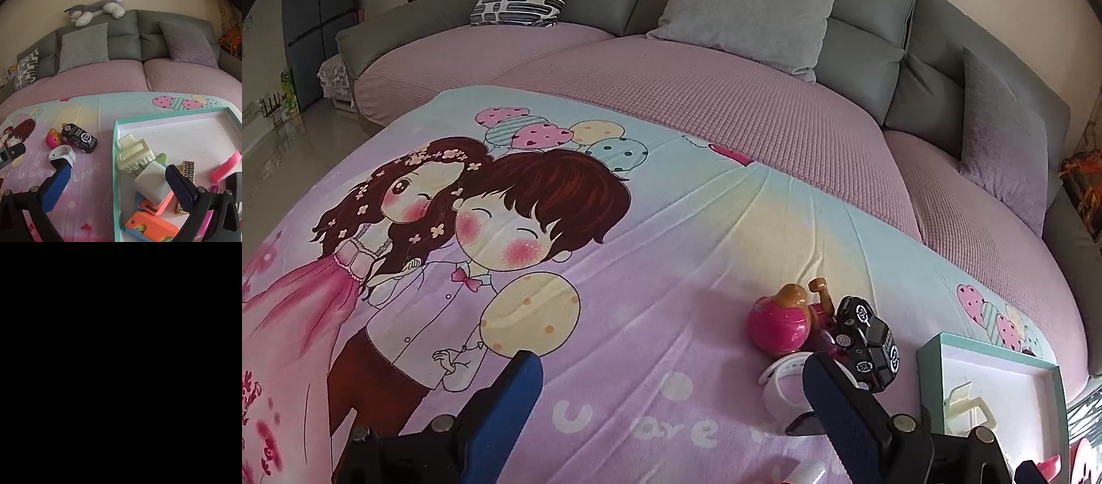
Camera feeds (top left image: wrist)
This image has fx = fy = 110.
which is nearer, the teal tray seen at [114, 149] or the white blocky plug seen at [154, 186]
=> white blocky plug
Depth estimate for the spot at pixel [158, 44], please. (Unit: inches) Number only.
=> 27.0
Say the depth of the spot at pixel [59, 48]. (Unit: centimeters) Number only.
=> 86.8
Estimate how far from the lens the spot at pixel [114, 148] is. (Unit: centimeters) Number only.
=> 17.6
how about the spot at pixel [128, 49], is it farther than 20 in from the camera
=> yes
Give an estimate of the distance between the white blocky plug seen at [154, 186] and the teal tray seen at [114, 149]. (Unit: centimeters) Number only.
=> 8.8
